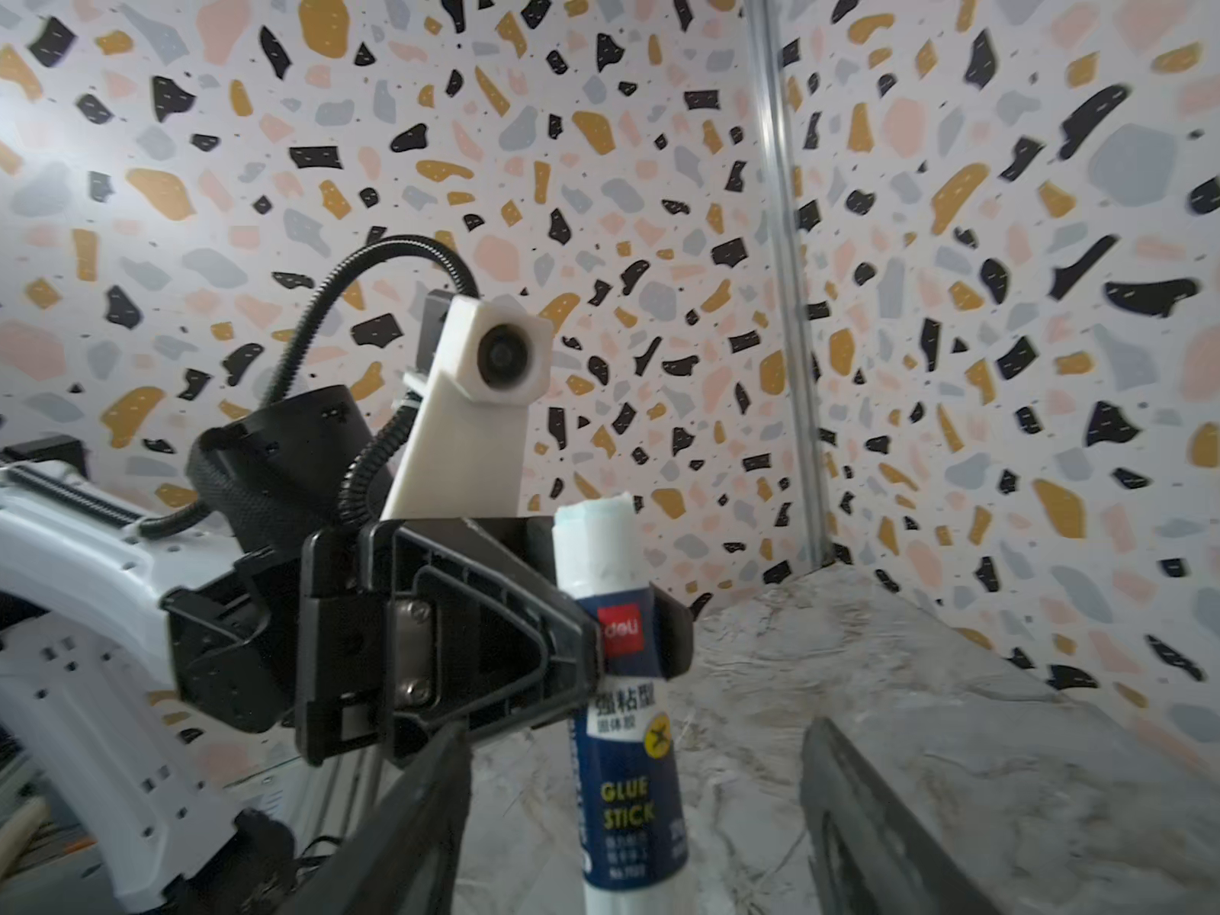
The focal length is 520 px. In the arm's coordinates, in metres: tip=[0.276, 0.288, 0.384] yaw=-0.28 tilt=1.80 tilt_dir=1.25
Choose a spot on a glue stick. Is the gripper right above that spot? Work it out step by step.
Glue stick: at (623, 791)
Spot straight below the gripper: (662, 907)
Gap right in the picture ~ -0.006 m
Gap up in the picture ~ 0.012 m
Picture right, in the arm's axes = (cos(yaw), sin(yaw)) = (cos(-0.28), sin(-0.28)) = (0.961, -0.276)
Picture up, in the arm's axes = (-sin(yaw), cos(yaw)) = (0.276, 0.961)
Move = gap right * picture right + gap up * picture up = -0.006 * (0.961, -0.276) + 0.012 * (0.276, 0.961) = (-0.002, 0.013) m
Target = tip + move = (0.276, 0.288) + (-0.002, 0.013) = (0.274, 0.301) m
Length of the move = sqrt((-0.002)**2 + 0.013**2) = 0.013 m
Lined up (within 0.02 m)? 0.013 < 0.02, so yes
